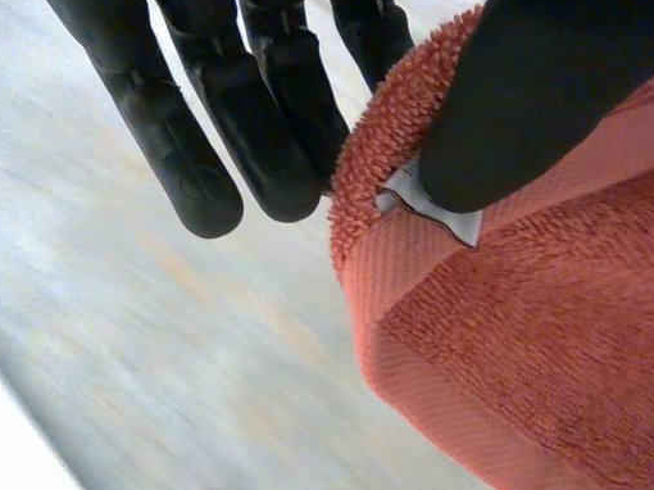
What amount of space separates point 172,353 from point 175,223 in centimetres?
14.3

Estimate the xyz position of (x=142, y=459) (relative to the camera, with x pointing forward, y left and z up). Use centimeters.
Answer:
(53.7, 19.2, -22.4)

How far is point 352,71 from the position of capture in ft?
1.875

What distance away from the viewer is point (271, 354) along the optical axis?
533mm

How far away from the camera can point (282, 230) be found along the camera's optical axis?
554 millimetres

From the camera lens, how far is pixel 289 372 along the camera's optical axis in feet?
1.731

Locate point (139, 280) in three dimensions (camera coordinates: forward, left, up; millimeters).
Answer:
(570, 210, -39)

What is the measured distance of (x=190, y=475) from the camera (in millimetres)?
526

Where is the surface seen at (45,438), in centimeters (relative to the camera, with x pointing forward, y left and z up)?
(55.6, 30.4, -20.8)

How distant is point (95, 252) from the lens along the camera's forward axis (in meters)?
0.584

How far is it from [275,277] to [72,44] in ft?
1.330

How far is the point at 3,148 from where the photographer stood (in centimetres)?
62.6

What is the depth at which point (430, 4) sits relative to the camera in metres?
0.572

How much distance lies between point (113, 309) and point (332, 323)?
24.7 centimetres

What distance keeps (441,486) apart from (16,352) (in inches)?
19.03

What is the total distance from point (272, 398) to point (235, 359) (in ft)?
0.184

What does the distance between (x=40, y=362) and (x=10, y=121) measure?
30.1 cm

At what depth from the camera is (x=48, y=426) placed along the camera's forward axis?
55.9 cm

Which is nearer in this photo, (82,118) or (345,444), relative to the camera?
(345,444)
